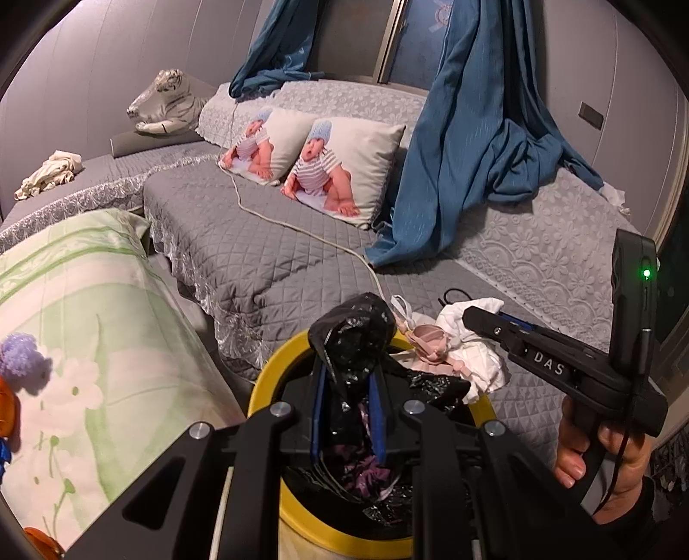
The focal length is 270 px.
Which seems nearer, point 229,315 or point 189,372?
point 189,372

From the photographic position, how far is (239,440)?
6.1cm

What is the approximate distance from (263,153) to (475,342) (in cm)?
104.2

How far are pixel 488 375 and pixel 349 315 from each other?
13.5 cm

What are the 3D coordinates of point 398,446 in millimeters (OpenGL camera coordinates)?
(15, -43, -64)

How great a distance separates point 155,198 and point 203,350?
798mm

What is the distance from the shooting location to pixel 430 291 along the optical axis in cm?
62.6

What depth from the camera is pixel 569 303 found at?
61.6 centimetres

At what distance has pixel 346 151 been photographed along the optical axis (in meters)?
0.78

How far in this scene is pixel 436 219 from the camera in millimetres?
744

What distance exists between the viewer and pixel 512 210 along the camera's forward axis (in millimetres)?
670

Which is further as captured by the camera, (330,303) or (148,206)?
(148,206)

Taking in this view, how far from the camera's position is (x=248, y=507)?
0.04 meters

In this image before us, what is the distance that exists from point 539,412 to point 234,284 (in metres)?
0.69

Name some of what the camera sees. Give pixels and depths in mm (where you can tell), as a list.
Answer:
- toy tiger [168, 104]: 1185 mm
- black plastic bin liner [351, 332]: 102 mm
- green floral pillow [86, 336]
- yellow-rimmed trash bin [264, 388]: 218 mm
- wad [478, 366]: 178 mm

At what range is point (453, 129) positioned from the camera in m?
0.70

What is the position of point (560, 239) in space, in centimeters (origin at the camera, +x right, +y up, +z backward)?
(66.3, 16.5, -60.5)

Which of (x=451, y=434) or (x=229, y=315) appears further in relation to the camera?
(x=229, y=315)
